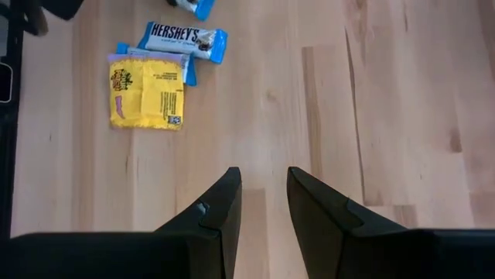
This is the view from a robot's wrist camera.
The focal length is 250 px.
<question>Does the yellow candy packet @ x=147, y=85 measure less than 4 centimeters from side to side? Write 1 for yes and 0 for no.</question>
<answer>0</answer>
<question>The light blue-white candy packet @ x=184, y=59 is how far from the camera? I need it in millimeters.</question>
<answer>250 millimeters</answer>
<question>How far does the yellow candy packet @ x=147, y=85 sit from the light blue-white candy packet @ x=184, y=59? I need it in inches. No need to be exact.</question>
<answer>2 inches</answer>
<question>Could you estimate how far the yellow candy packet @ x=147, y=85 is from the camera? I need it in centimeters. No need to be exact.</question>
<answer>25 centimeters</answer>
